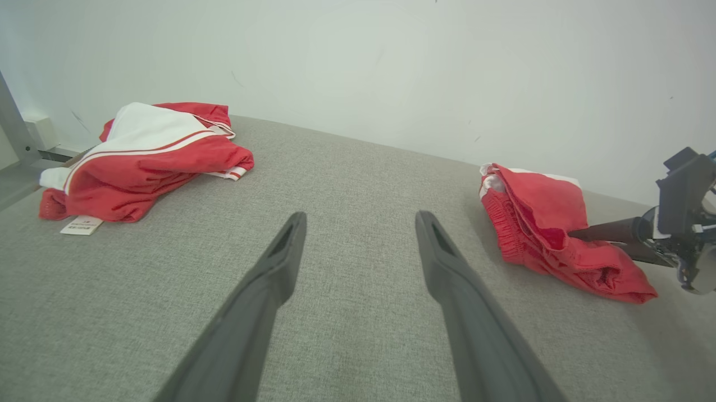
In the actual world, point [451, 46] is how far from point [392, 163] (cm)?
33.8
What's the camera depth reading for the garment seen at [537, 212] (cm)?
25.5
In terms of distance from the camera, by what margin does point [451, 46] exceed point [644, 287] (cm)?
32.6
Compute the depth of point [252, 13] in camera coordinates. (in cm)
56.7
